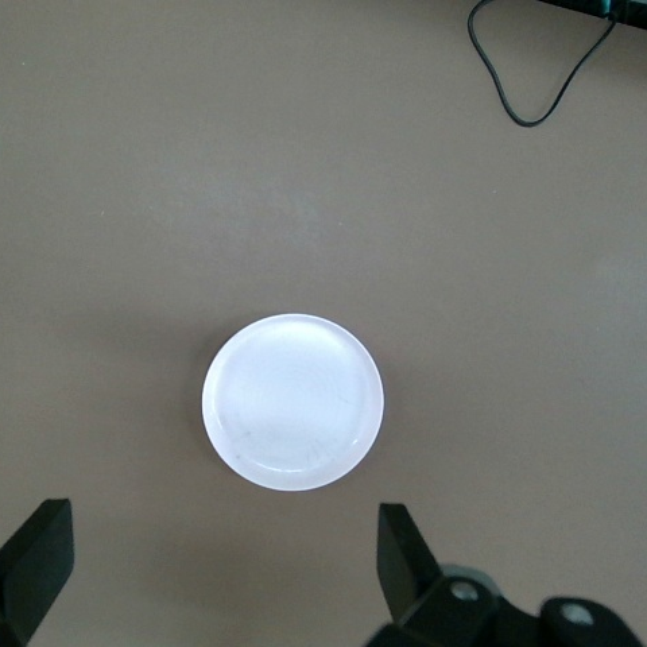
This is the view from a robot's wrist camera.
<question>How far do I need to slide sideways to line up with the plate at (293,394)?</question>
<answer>right 44 mm</answer>
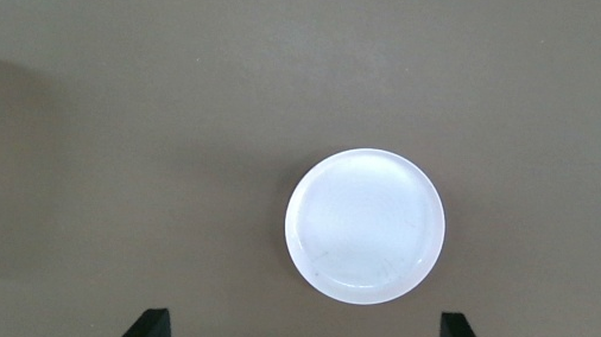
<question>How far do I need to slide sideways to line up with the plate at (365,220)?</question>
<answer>right 44 mm</answer>
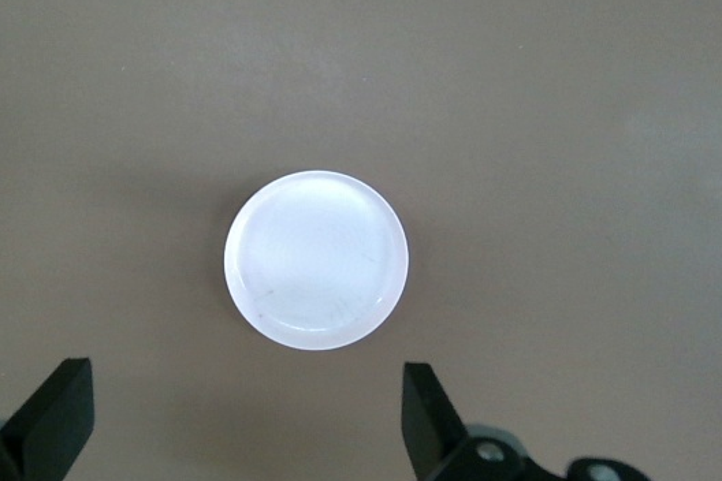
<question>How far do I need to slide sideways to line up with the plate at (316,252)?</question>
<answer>right 44 mm</answer>
